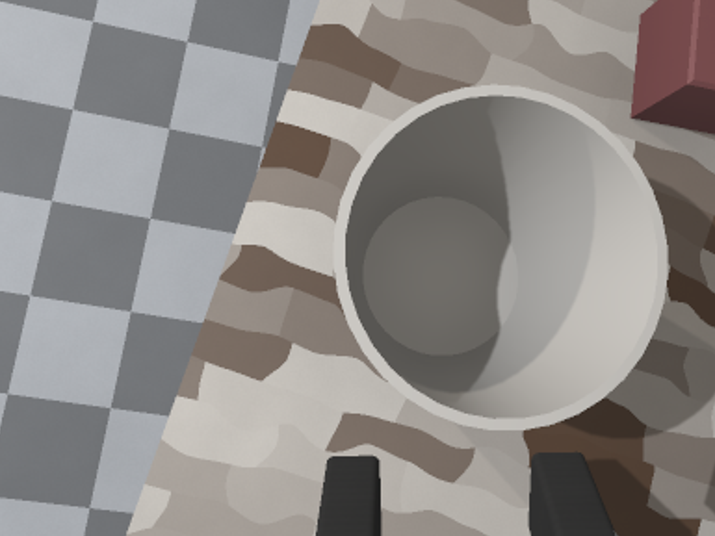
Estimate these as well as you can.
How far apart are the cup located at (500, 258) and the point at (487, 4) in real space, point to point?
Answer:
4.0 inches.
How far apart are the point at (99, 503) and the point at (273, 499) in real space, point to point?
Answer:
2.2 inches.
How far apart are the point at (25, 501) and the point at (324, 331) in real space, point to point?
Answer:
4.4 inches.
How far apart are the point at (673, 10) and the point at (680, 210) in real space, point to point?
Answer:
3.0 inches.
How far off is the point at (25, 501) from whoever took this picture?
Answer:
9.8 inches.
Range to the cup located at (500, 258)?
Answer:
10.6 inches.
What's the z-distance of the point at (680, 210) from the camera?
Answer:
11.2 inches.
